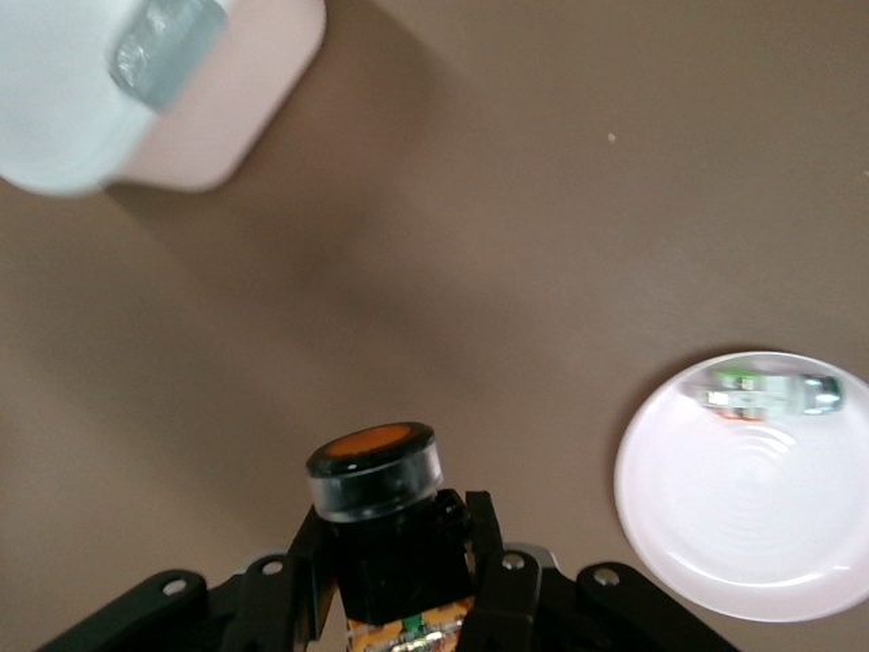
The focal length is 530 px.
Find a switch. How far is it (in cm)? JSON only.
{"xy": [376, 473], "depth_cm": 12.5}
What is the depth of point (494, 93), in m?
0.39
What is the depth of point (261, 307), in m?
0.43
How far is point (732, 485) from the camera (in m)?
0.36
